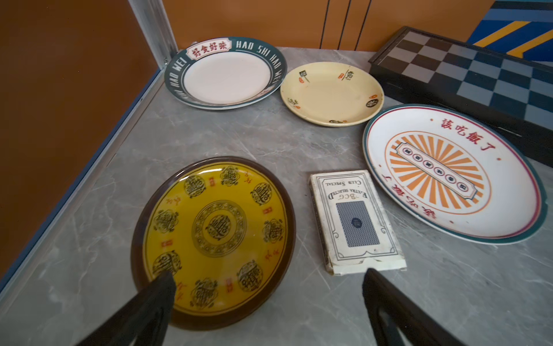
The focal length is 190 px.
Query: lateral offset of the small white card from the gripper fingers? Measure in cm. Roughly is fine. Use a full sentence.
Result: Relative to the jaws, the side-to-side position of the small white card is 8 cm to the right.
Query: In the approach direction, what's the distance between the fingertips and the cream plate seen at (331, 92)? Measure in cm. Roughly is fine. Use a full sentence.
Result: Moving straight along its axis, the tool tip reaches the level of the cream plate seen at (331, 92) after 27 cm.
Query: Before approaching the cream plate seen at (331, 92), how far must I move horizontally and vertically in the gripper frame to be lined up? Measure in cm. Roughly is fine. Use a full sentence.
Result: Move the gripper 10 cm to the right and 5 cm up.
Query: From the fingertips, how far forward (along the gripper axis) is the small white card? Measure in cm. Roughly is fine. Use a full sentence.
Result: The approach-axis offset between the TCP and the small white card is 7 cm.
